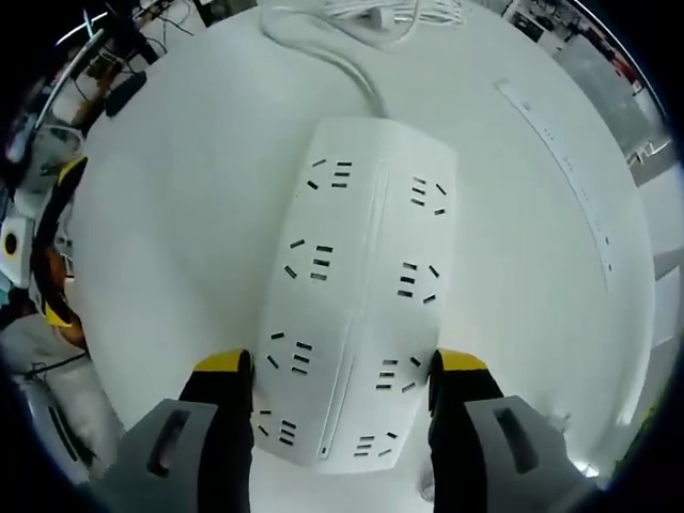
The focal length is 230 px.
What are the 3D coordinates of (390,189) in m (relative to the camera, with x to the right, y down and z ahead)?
(0.026, -0.035, 0.114)

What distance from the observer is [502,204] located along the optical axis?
138mm

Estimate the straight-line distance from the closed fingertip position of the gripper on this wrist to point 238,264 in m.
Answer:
0.093

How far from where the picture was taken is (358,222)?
0.109 meters

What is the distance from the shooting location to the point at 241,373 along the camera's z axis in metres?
0.082

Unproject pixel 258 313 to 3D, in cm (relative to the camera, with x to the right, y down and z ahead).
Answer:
(-5.2, 3.6, 13.3)

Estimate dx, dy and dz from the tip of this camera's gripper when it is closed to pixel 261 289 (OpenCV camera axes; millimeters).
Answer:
(-61, -34, 7)

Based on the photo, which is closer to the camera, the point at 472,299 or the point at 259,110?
the point at 472,299

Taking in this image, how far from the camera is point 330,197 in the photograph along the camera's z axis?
11.2cm

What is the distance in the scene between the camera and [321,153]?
11.9 centimetres

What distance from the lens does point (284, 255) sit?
109 millimetres

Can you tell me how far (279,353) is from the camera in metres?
0.099

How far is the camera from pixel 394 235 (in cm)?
11.1

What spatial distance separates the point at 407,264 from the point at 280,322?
0.068 meters

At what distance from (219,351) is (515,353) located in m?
0.217

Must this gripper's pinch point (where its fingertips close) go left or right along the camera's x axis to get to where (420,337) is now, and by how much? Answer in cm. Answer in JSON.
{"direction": "right", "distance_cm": 2.9}

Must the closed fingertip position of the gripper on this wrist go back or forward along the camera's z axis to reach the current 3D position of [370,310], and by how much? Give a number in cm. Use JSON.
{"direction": "back", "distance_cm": 2.5}

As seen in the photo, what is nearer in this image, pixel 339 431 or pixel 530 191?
pixel 339 431

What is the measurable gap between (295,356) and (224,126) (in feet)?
0.612

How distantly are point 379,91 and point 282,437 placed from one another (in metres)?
0.257

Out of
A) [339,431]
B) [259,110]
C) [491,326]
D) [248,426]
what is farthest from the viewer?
[259,110]

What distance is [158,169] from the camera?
151 mm

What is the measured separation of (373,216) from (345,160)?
0.117 ft

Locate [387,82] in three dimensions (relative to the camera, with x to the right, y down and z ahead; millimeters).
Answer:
(42, -155, 156)

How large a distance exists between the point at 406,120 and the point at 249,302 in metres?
0.175

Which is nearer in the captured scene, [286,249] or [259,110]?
[286,249]

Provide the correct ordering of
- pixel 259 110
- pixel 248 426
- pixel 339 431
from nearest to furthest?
1. pixel 248 426
2. pixel 339 431
3. pixel 259 110
